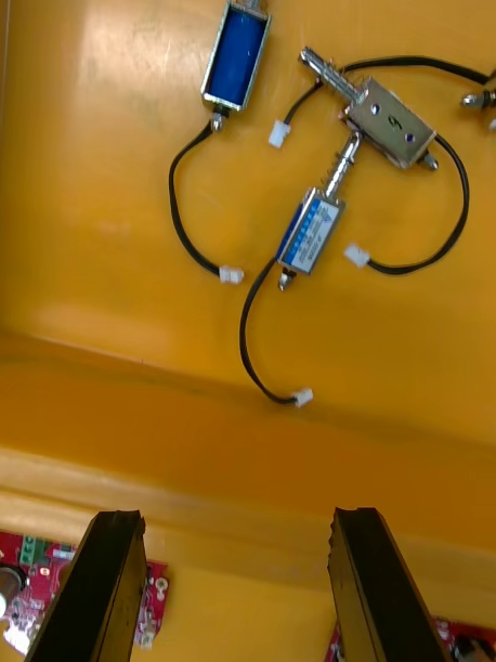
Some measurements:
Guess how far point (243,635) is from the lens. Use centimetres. 23.6 cm
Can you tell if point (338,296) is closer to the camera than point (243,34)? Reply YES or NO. NO
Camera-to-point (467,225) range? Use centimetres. 16.5 cm
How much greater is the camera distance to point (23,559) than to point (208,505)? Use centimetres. 7.0 cm
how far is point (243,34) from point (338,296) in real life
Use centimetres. 9.9 cm
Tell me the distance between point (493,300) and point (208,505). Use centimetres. 13.7 cm
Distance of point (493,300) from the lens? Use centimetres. 17.4 cm
